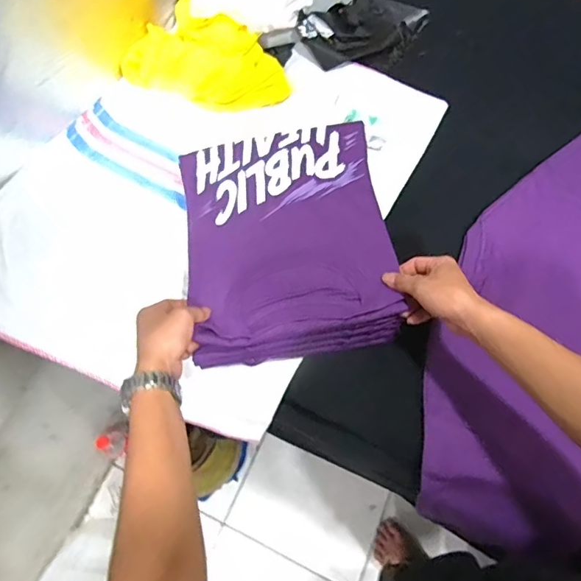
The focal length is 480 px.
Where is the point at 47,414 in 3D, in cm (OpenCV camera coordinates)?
(-51.3, 26.0, 106.8)

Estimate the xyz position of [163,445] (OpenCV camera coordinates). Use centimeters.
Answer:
(-11.6, 14.2, 46.2)

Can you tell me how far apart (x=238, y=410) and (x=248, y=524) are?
76.2 centimetres

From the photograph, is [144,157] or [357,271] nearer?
[357,271]

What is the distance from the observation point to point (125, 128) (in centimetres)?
85.6

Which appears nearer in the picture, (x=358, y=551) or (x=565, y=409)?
(x=565, y=409)

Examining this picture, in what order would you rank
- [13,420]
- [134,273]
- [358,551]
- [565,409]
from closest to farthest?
[565,409]
[134,273]
[13,420]
[358,551]

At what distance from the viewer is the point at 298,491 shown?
4.522ft

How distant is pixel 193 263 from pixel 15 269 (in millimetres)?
305

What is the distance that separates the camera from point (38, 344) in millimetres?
755

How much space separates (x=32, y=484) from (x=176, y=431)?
2.704ft

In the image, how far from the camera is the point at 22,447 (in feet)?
3.422

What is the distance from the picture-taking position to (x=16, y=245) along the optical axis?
770 millimetres

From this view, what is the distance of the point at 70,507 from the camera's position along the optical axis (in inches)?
49.29

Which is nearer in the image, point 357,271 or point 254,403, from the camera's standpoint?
point 357,271

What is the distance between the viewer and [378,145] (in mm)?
817

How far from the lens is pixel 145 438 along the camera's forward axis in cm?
45.8

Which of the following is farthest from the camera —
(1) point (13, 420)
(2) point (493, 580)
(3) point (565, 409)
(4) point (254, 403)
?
(1) point (13, 420)

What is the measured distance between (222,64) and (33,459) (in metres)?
0.903

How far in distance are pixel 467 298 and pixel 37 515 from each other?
3.720 ft

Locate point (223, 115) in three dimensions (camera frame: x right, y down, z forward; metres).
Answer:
(-0.122, -0.320, 0.867)

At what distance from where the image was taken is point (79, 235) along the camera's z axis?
31.69 inches

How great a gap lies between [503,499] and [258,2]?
2.796 feet
